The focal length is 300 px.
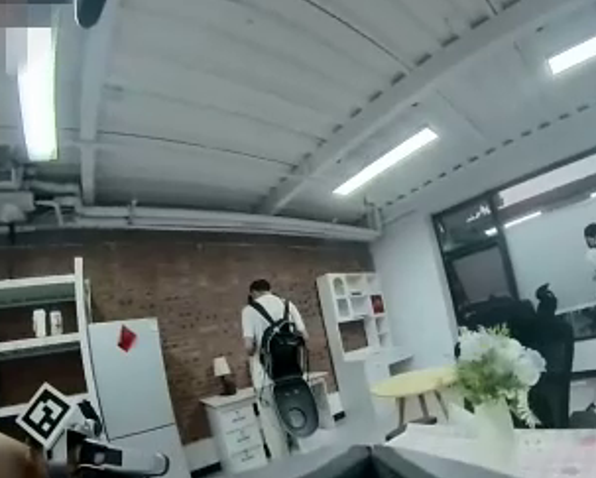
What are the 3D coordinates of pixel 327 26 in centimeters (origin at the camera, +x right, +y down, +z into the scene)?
(12.5, -134.1, 175.0)

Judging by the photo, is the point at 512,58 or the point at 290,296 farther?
the point at 290,296

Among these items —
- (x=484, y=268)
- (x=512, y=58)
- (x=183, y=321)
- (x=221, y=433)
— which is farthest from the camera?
(x=484, y=268)

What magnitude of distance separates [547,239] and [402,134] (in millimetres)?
2120

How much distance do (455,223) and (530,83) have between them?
2.160 meters

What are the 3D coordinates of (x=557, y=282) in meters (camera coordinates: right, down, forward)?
(2.954, 0.375, 2.576)

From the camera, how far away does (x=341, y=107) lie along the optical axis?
246.8 centimetres

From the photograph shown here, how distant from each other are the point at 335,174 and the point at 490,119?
178.7 cm

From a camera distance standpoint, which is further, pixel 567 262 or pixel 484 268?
pixel 484 268

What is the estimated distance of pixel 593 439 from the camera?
0.329 m

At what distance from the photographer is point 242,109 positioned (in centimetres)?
237.0

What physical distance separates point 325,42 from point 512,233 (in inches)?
119.78

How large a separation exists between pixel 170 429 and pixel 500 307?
2.425 meters

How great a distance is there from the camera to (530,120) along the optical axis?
8.531ft

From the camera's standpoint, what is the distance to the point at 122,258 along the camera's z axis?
2890mm

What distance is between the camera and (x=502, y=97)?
2.304m

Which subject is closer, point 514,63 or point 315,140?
point 514,63

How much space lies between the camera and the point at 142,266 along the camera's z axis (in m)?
2.958

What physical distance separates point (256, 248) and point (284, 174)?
97.6 cm

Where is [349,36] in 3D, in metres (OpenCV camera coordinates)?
(0.271, -1.337, 1.820)

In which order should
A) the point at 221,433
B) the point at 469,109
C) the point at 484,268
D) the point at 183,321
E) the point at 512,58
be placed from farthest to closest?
1. the point at 484,268
2. the point at 183,321
3. the point at 469,109
4. the point at 221,433
5. the point at 512,58

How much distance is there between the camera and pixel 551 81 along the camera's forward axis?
2.026m

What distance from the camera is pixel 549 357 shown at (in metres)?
0.770
